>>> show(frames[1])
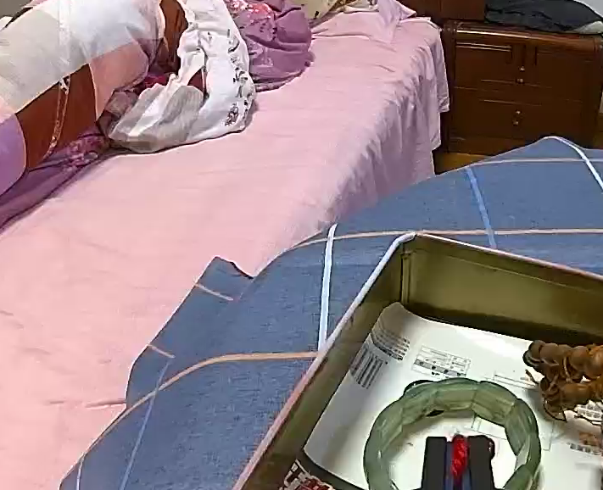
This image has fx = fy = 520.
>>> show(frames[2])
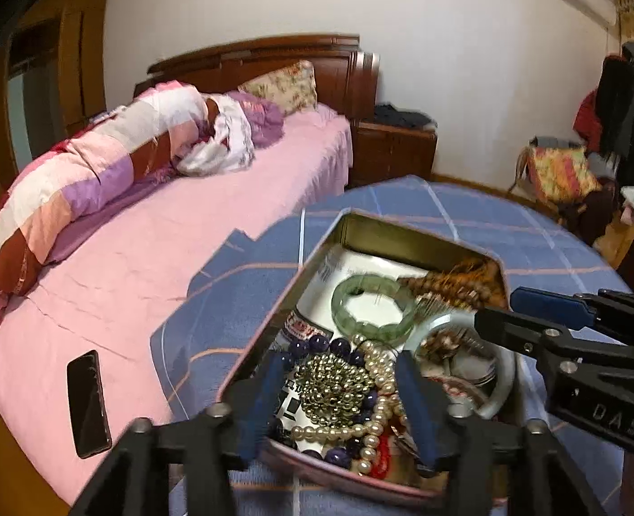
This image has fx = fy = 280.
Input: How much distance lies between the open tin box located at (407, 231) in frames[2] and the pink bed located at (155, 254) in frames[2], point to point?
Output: It comes to 48.8 cm.
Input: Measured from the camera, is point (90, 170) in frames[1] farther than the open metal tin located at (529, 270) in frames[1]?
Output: yes
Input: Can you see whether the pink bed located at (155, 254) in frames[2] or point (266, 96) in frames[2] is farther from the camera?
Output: Looks like point (266, 96) in frames[2].
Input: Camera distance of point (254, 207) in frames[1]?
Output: Somewhere near 66.3 cm.
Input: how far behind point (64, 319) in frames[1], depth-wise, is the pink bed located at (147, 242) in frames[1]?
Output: The pink bed located at (147, 242) in frames[1] sits 9.9 cm further back.
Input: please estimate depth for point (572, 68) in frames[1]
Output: Looks like 141.8 cm.
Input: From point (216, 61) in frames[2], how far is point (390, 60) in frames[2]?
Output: approx 122.8 cm
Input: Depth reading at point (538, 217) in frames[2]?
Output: The camera is 36.5 cm from point (538, 217) in frames[2].
